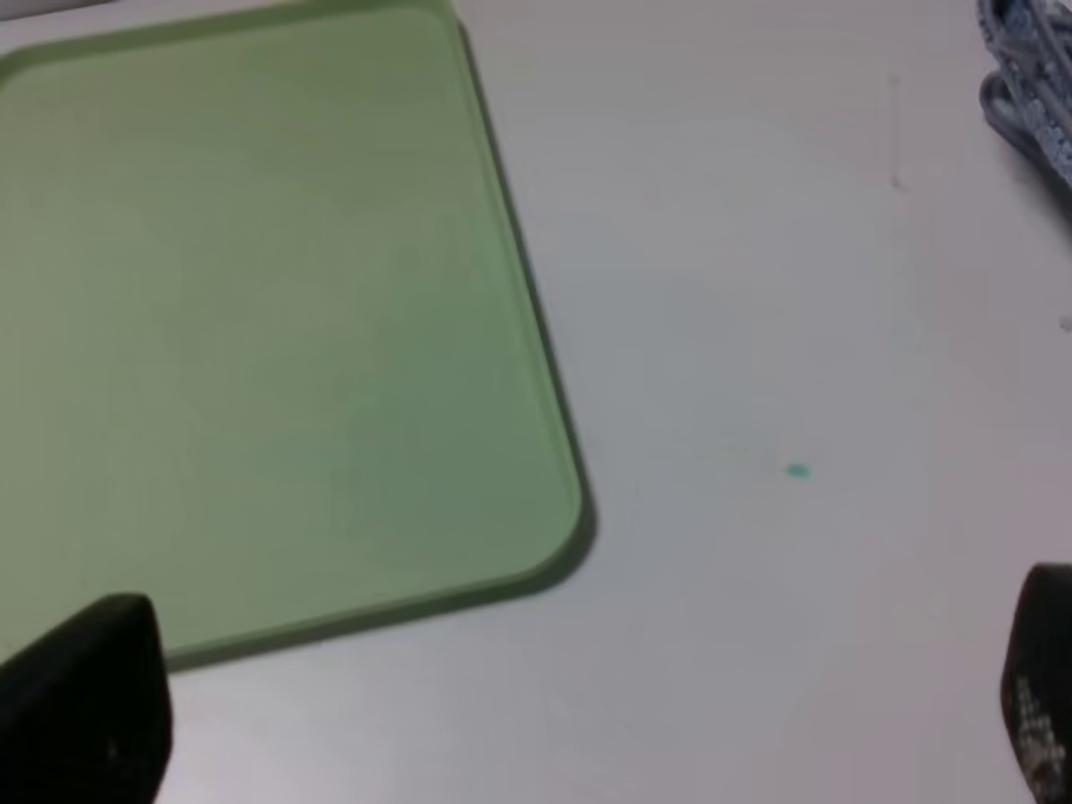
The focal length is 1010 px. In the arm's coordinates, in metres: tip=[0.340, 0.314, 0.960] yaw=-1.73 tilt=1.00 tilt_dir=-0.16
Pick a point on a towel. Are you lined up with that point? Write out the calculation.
Towel: pixel (1030, 76)
Where the gripper would land if lowered straight down: below the picture
Gap right in the picture ≈ 0.206 m
Gap up in the picture ≈ 0.313 m
Picture right, in the arm's axes = (cos(yaw), sin(yaw)) = (cos(-1.73), sin(-1.73)) = (-0.159, -0.987)
Picture up, in the arm's axes = (-sin(yaw), cos(yaw)) = (0.987, -0.159)
Move = gap right · picture right + gap up · picture up = 0.206 · (-0.159, -0.987) + 0.313 · (0.987, -0.159) = (0.276, -0.253) m
New position = tip + move = (0.340, 0.314) + (0.276, -0.253) = (0.616, 0.061) m
Distance to move = √(0.276² + (-0.253)²) = 0.374 m
Lined up (within 0.02 m)? 0.374 ≥ 0.02, so no
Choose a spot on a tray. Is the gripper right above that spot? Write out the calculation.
Tray: pixel (253, 302)
Where the gripper would land if lowered straight down: below the picture
Gap right in the picture ≈ -0.136 m
Gap up in the picture ≈ 0.265 m
Picture right, in the arm's axes = (cos(yaw), sin(yaw)) = (cos(-1.73), sin(-1.73)) = (-0.159, -0.987)
Picture up, in the arm's axes = (-sin(yaw), cos(yaw)) = (0.987, -0.159)
Move = gap right · picture right + gap up · picture up = -0.136 · (-0.159, -0.987) + 0.265 · (0.987, -0.159) = (0.283, 0.092) m
New position = tip + move = (0.340, 0.314) + (0.283, 0.092) = (0.623, 0.406) m
Distance to move = √(0.283² + 0.092²) = 0.298 m
Lined up (within 0.02 m)? 0.298 ≥ 0.02, so no
